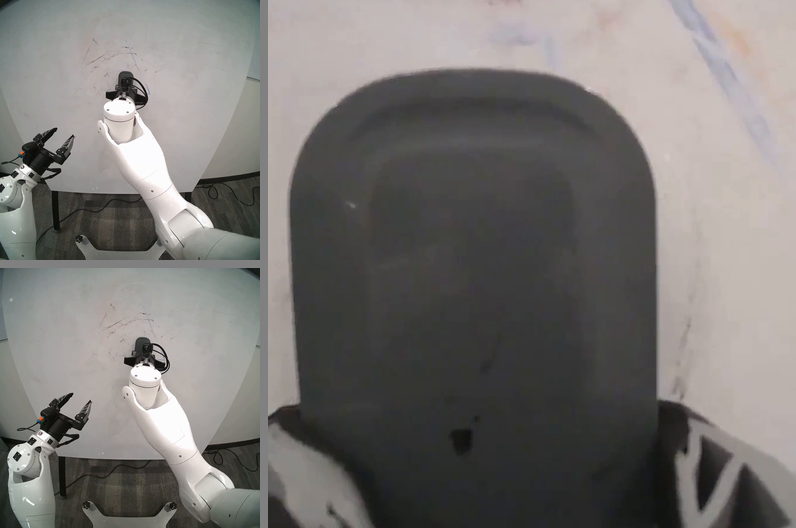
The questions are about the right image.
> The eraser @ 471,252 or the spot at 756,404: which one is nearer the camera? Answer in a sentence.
It looks like the eraser @ 471,252 is nearer.
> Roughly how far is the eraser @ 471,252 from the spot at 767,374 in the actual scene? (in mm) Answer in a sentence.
The distance is about 64 millimetres.
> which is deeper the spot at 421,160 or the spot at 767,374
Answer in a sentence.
The spot at 767,374 sits farther back.
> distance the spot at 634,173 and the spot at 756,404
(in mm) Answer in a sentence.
It's about 55 millimetres.
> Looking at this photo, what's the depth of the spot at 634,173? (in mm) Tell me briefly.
Maybe 92 millimetres.
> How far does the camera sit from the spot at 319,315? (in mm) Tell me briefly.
About 91 millimetres from the camera.
